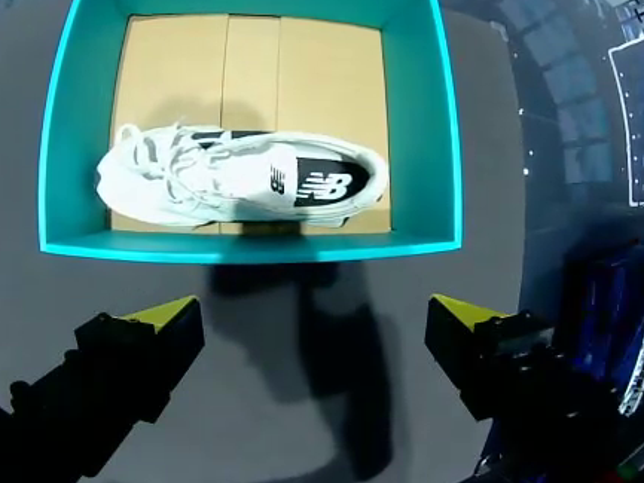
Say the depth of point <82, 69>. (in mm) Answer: 208
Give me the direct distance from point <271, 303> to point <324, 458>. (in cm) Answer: 29.3
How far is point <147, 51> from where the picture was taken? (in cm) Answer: 29.7
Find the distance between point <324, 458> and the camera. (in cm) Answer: 42.6
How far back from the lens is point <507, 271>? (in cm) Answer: 46.9
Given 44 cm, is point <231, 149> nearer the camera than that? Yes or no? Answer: Yes
